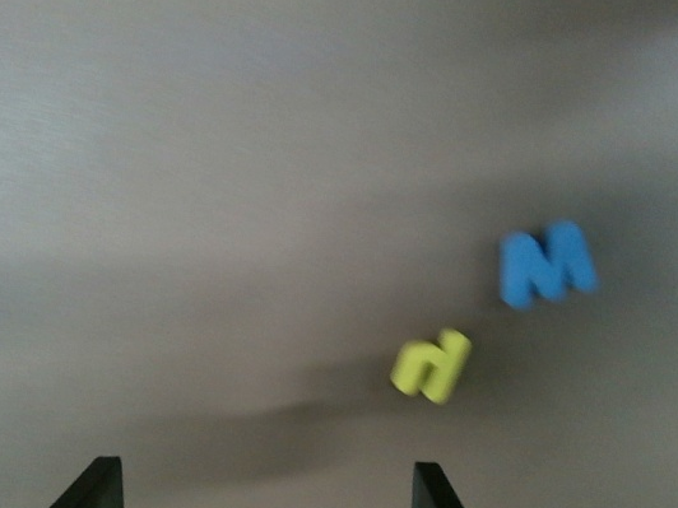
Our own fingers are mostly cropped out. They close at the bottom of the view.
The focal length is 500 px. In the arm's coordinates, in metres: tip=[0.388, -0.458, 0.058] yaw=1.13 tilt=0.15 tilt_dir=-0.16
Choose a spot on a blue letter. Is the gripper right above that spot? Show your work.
Blue letter: at (560, 268)
Where the gripper would land: (271, 399)
Gap right in the picture ≈ 0.127 m
Gap up in the picture ≈ 0.060 m
Picture right, in the arm's axes = (cos(yaw), sin(yaw)) = (cos(1.13), sin(1.13)) = (0.427, 0.904)
Picture up, in the arm's axes = (-sin(yaw), cos(yaw)) = (-0.904, 0.427)
Move = gap right · picture right + gap up · picture up = 0.127 · (0.427, 0.904) + 0.060 · (-0.904, 0.427) = (0.000, 0.140) m
New position = tip + move = (0.388, -0.458) + (0.000, 0.140) = (0.388, -0.318) m
Distance to move = √(0.000² + 0.140²) = 0.140 m
Lined up (within 0.02 m)? 0.140 ≥ 0.02, so no
